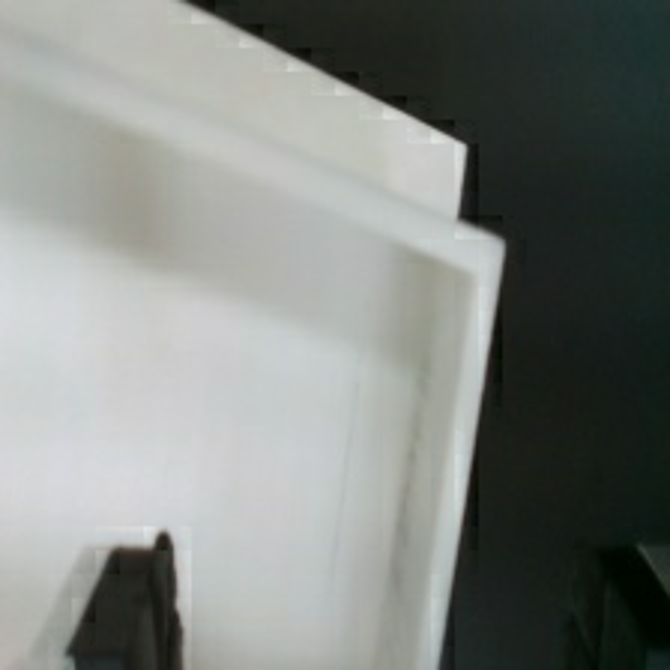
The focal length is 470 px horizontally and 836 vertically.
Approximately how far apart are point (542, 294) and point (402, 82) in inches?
3.31

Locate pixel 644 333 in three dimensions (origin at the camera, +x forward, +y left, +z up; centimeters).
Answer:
(22.3, -14.3, -0.1)

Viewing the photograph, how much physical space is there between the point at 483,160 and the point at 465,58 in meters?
0.026

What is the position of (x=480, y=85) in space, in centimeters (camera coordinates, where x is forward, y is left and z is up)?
(20.5, -6.1, 6.0)

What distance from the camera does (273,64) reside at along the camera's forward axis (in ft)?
0.564

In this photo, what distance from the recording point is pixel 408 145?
177 mm

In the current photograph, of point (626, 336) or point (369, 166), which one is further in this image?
point (626, 336)

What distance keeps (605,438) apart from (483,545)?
0.065 m

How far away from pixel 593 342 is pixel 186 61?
18.9 centimetres

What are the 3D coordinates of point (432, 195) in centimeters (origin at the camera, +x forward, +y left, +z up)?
(17.9, -3.5, 2.9)

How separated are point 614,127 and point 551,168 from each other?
3.2 centimetres

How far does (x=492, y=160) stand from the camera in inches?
8.18

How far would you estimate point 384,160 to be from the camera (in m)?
0.176

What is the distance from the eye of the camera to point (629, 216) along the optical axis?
8.57 inches

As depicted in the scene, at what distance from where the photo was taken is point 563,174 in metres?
0.212

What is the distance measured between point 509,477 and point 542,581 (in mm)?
35

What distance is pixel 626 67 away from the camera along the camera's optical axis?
21.3 centimetres

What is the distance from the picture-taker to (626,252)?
0.718 feet

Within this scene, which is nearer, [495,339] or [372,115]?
[372,115]

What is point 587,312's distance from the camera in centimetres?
21.9

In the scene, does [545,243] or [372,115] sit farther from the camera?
[545,243]
